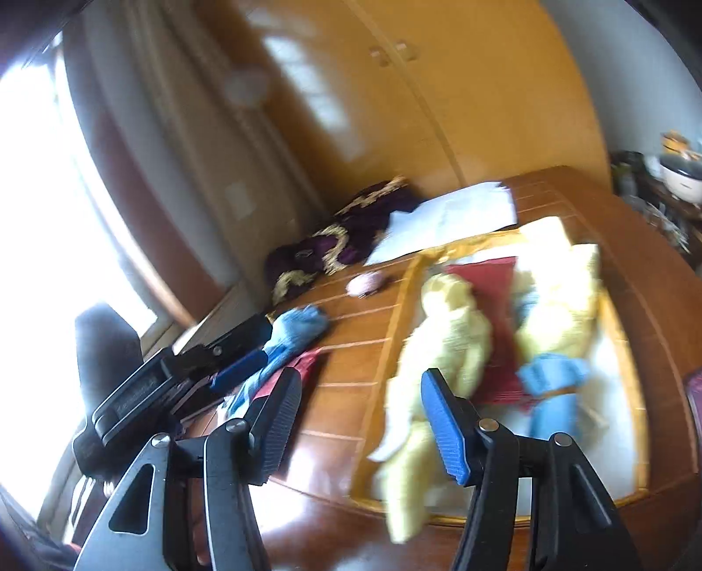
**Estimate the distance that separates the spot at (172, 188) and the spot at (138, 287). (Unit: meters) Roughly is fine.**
roughly 0.24 metres

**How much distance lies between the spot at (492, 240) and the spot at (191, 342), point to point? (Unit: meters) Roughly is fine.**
They're about 0.53 metres apart.

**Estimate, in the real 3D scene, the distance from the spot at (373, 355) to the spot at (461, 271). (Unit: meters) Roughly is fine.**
That's roughly 0.14 metres.

